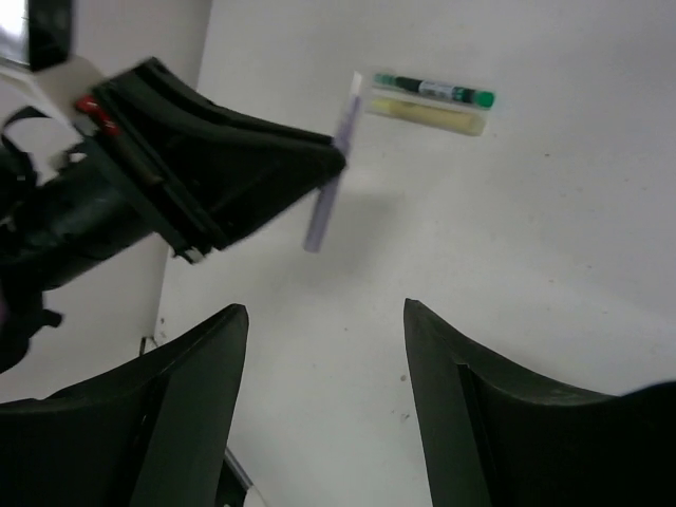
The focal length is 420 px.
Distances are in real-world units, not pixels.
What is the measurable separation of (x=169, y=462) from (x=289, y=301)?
33.9cm

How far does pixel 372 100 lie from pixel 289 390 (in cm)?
28.0

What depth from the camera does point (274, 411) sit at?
1.409ft

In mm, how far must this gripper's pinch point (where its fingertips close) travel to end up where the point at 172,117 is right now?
125

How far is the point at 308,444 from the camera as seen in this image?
0.383 meters

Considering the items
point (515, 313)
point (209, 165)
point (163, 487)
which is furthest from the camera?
point (515, 313)

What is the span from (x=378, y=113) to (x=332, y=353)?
0.208m

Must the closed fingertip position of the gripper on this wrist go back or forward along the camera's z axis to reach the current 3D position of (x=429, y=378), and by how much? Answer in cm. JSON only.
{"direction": "back", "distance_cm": 4.0}

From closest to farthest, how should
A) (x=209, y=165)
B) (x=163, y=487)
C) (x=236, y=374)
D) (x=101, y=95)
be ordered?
(x=163, y=487) < (x=236, y=374) < (x=101, y=95) < (x=209, y=165)

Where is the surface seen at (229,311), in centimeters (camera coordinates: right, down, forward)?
(-3.5, 1.8, 13.4)

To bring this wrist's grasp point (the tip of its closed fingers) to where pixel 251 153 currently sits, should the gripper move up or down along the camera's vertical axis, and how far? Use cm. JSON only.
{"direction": "up", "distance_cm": 7.3}

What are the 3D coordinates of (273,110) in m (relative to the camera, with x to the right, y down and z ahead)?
(-0.076, -0.166, 0.472)

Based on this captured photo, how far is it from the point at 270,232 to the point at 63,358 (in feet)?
1.564

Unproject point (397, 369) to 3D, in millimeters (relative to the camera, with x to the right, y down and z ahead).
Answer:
(43, 84, 310)

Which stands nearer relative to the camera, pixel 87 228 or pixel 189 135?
pixel 189 135

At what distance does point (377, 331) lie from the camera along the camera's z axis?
328mm

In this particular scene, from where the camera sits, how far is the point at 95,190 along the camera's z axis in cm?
21.9

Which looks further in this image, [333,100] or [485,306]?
[333,100]

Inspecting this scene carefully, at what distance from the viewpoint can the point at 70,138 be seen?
23.84 inches

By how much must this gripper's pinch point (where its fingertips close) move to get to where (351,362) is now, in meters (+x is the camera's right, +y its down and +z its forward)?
(0.015, 0.069, 0.198)

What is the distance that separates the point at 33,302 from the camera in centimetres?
24.6

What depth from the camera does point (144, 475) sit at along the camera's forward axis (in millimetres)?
72

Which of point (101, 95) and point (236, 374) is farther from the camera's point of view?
point (101, 95)

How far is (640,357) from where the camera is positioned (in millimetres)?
197

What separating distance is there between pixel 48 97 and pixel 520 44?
0.847 feet

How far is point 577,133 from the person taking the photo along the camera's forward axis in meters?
0.225

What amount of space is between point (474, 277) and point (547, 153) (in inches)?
3.33
